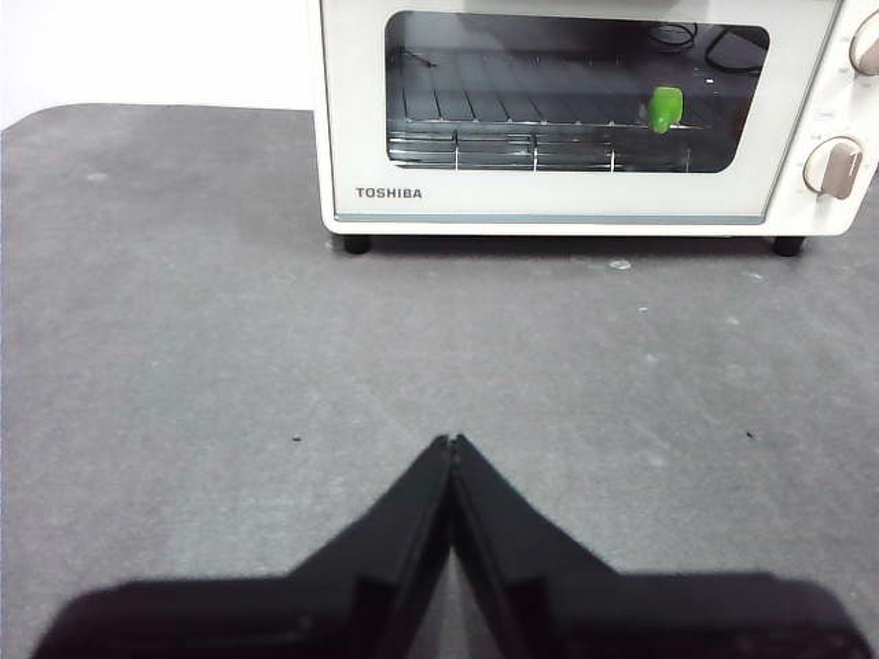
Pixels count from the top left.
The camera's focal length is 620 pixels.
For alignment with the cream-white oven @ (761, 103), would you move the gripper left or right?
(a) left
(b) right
(b)

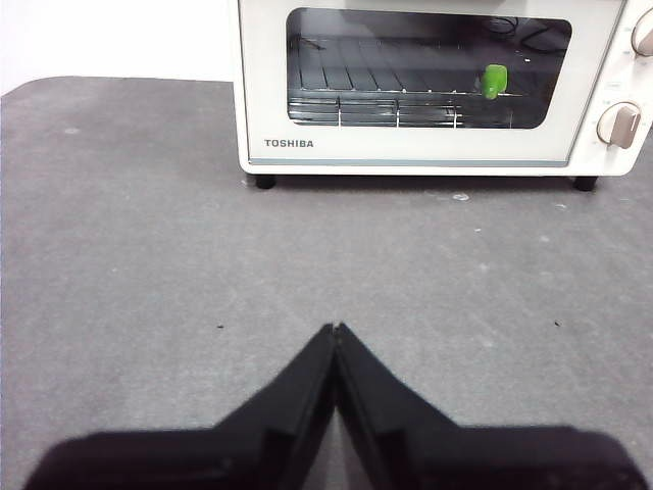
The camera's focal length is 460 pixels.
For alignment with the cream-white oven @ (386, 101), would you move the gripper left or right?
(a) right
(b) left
(a)

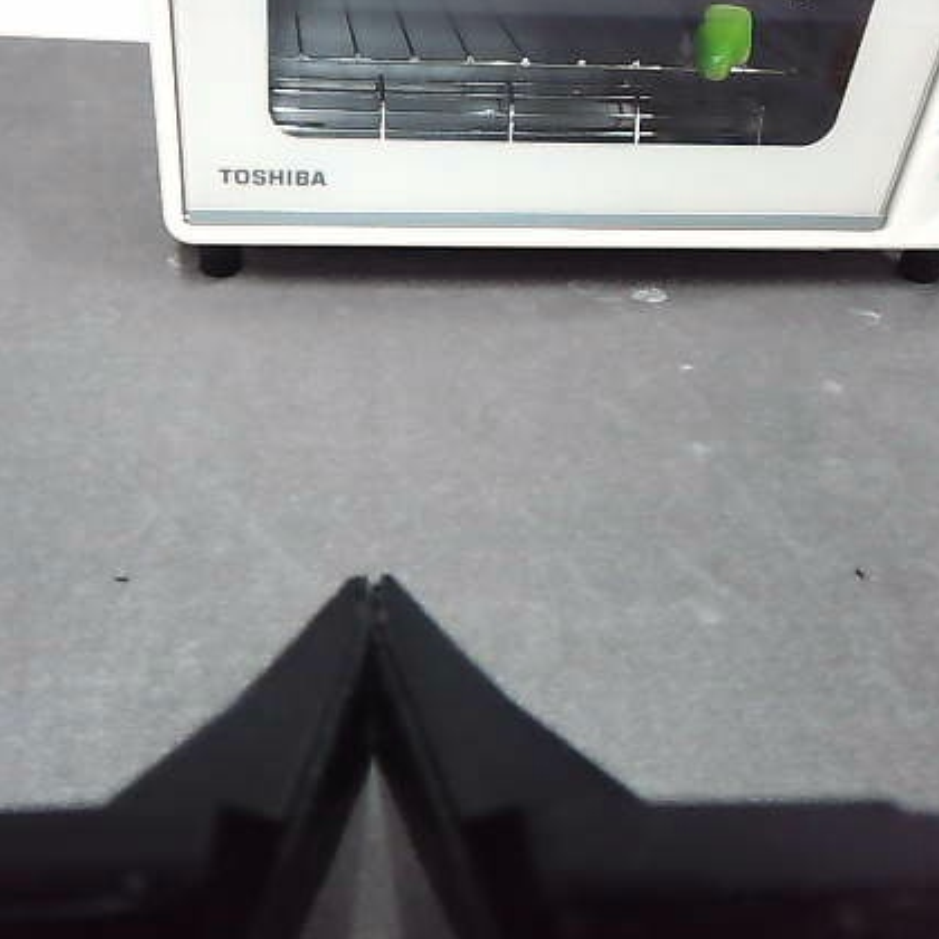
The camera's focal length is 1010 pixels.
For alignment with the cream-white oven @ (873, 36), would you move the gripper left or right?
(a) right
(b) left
(a)

